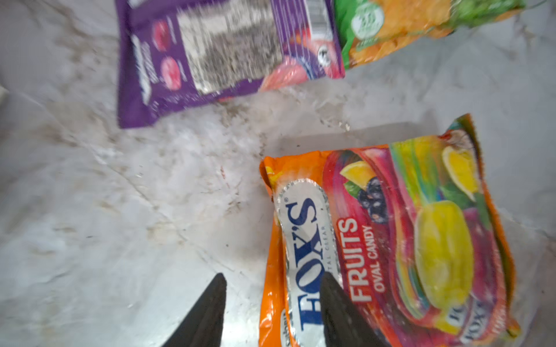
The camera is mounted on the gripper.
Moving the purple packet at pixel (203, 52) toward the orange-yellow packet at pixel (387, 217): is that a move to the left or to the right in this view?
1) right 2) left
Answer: 1
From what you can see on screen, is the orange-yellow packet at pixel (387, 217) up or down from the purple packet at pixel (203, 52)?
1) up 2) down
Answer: 2
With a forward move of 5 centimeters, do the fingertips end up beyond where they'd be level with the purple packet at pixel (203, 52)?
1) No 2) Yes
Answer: 1
